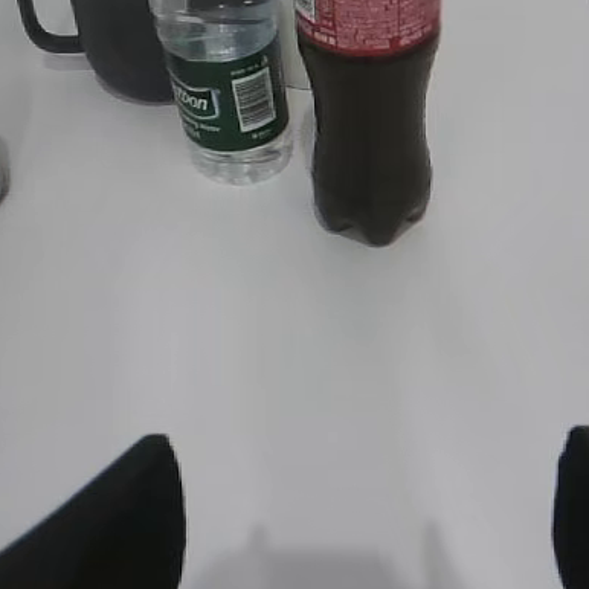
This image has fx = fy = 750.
<question>Where do I need to move, side to side and up and down, to be pointing at the black handle? Round it. Reply in plain English.</question>
<answer>17cm to the left and 5cm up, roughly.</answer>
<question>Looking at this frame, how far are the fingertips from the cola bottle at (368, 48)? Round it. Reply in plain English.</question>
<answer>Roughly 20cm.</answer>
<question>Work out how far the black handle is from the camera's viewpoint. Round it. Reply in plain English.</question>
<answer>Depth: 42cm.</answer>
